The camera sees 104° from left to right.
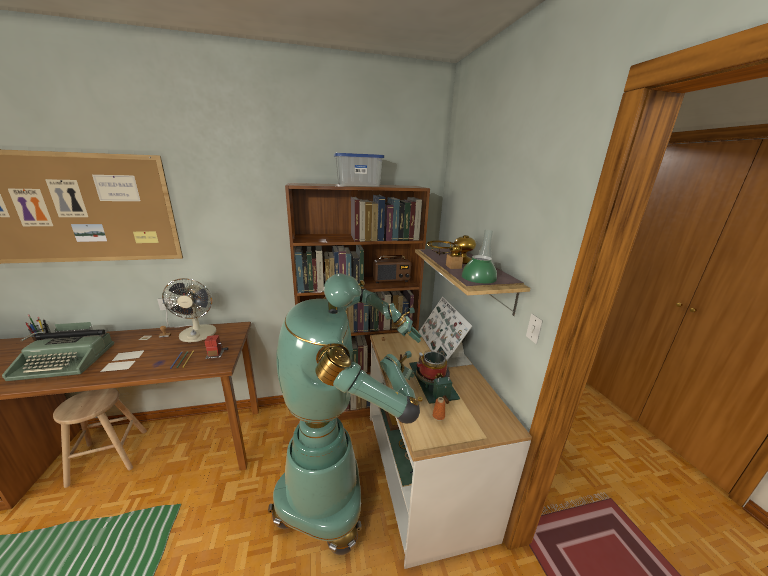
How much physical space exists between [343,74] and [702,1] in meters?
1.547

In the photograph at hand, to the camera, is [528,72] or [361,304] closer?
[528,72]

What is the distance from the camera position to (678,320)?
2094 millimetres

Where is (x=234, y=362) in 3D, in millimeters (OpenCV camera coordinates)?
(-842, 420, 1702)

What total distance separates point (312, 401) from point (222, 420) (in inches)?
62.13

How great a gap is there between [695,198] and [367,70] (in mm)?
2242

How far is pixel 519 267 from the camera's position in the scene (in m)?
1.383

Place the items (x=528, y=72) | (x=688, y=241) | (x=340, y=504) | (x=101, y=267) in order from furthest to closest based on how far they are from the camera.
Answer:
(x=688, y=241), (x=101, y=267), (x=340, y=504), (x=528, y=72)

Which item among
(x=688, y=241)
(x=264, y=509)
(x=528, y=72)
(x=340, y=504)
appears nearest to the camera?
(x=528, y=72)

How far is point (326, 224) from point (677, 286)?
8.035ft

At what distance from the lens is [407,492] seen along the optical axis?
148.1 cm

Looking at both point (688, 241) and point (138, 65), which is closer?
point (138, 65)

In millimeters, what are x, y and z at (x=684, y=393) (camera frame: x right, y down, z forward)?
(2070, 727, 2082)

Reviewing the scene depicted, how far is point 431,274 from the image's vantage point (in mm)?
2362

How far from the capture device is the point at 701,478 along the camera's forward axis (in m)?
1.981

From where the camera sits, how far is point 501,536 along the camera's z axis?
1.569m

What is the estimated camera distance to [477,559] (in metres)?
1.528

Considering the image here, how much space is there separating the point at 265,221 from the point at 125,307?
1.066m

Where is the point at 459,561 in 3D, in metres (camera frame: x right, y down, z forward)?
(0.379, 1.374, 1.518)

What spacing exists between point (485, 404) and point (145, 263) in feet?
7.087

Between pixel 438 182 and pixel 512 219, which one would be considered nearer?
pixel 512 219

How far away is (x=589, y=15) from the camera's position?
3.219ft

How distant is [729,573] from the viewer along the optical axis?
4.945 feet
